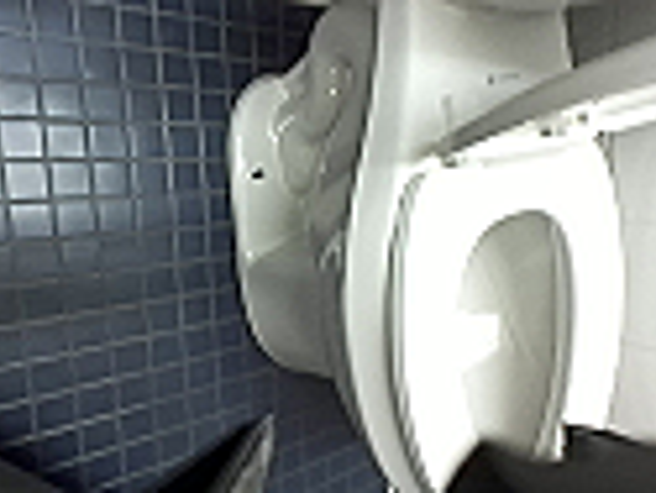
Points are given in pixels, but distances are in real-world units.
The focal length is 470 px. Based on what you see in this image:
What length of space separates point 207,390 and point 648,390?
0.68m

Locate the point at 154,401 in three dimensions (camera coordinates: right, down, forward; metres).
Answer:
(-0.263, 0.235, 0.704)

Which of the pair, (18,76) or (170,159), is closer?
(18,76)

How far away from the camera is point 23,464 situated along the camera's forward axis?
60.3 centimetres

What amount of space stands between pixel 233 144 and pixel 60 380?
1.364 ft

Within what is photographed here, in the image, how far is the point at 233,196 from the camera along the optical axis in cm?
73.3

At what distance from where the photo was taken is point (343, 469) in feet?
3.05

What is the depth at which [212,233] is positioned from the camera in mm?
738

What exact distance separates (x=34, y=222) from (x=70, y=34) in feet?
0.83

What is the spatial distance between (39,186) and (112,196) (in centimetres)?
8.9

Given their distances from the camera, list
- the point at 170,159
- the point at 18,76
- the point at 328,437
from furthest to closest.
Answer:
the point at 328,437, the point at 170,159, the point at 18,76

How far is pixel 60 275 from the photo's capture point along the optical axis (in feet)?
2.04

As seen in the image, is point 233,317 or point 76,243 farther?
point 233,317

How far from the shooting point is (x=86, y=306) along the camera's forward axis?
64.4 cm

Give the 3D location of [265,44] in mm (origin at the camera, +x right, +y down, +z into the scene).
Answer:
(-102, -328, 768)

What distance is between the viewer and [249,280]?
2.411ft

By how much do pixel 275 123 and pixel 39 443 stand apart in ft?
1.85

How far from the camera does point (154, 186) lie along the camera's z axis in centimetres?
68.7

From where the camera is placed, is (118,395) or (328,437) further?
(328,437)

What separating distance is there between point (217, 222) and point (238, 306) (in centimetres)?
14.3

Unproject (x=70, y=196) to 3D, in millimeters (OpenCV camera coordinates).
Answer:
(-345, -67, 627)

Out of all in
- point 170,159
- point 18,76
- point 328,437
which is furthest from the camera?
point 328,437

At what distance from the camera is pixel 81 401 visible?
64.4 cm
